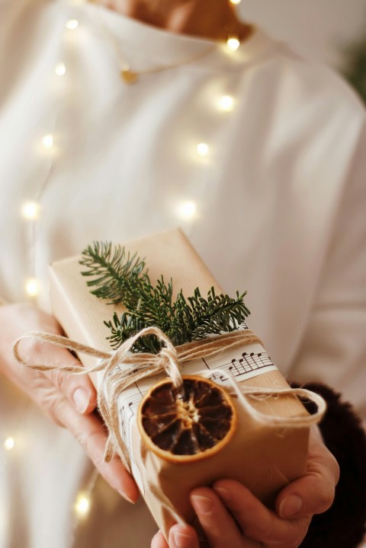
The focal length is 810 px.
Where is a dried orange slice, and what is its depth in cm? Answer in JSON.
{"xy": [187, 419], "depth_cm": 42.5}
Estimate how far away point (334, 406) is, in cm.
64.8
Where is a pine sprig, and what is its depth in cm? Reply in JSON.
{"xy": [155, 301], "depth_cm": 47.6}
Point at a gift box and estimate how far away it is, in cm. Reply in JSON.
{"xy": [245, 364], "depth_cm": 47.1}
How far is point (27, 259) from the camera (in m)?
0.693
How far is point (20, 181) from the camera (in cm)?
71.2
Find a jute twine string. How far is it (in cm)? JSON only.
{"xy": [157, 364], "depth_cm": 45.4}
